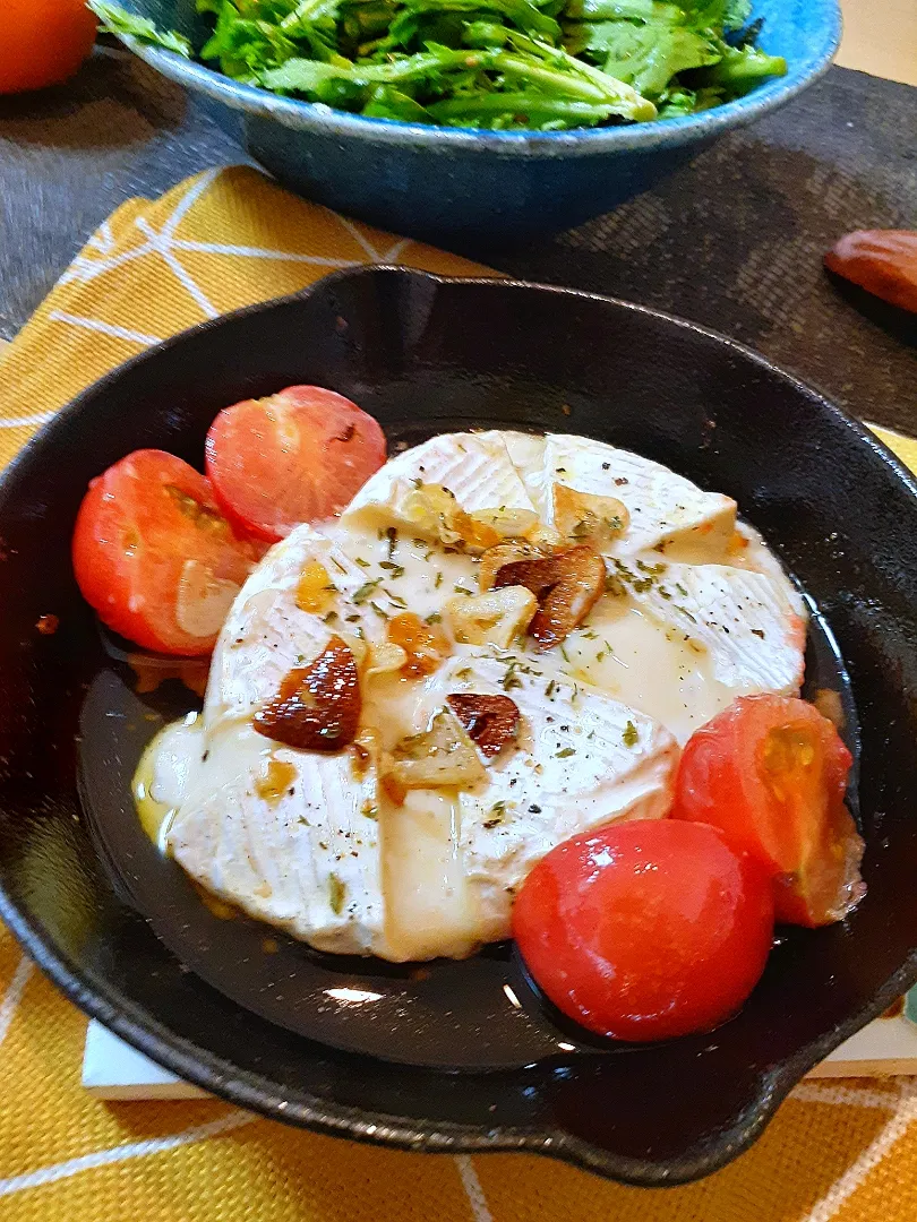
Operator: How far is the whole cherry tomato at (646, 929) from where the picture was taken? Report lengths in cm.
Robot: 17
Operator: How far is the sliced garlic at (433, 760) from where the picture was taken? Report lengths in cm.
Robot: 20
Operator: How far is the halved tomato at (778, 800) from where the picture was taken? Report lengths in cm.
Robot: 19
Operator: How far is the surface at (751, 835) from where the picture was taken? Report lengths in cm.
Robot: 19
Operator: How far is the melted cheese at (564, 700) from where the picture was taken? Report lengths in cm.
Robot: 20
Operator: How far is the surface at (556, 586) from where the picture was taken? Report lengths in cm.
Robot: 22
